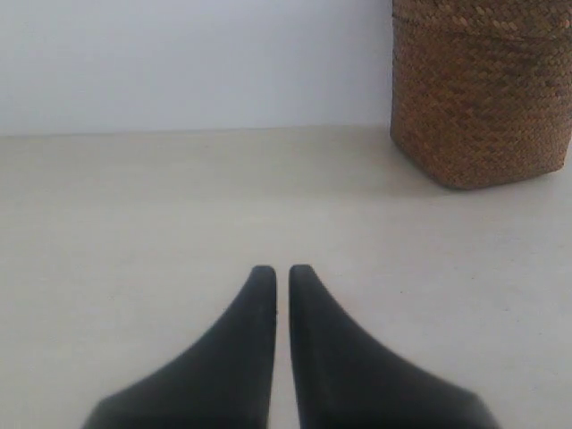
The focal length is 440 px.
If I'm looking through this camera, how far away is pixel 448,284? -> 38 centimetres
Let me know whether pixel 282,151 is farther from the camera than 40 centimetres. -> yes
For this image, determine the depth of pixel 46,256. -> 43 centimetres
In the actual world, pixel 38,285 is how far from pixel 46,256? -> 4 centimetres
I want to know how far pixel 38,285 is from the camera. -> 40 centimetres
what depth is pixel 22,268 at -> 42 centimetres
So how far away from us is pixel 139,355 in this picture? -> 33 centimetres
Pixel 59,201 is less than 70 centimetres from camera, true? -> yes
